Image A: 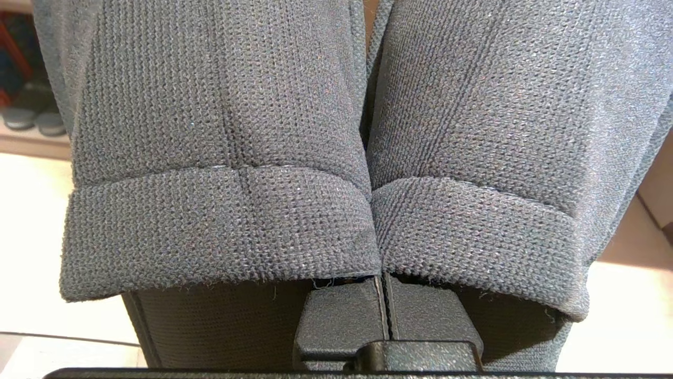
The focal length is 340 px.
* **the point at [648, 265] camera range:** 86 cm
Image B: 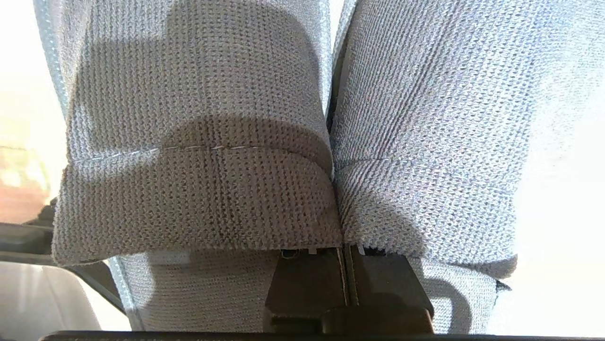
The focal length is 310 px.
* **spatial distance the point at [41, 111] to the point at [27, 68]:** 7 cm
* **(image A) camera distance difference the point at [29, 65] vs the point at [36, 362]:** 57 cm
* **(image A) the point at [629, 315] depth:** 77 cm
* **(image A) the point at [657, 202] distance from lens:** 95 cm
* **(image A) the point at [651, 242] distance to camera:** 90 cm
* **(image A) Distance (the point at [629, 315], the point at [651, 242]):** 27 cm
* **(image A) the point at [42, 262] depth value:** 74 cm
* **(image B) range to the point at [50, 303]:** 28 cm
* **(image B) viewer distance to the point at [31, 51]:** 47 cm
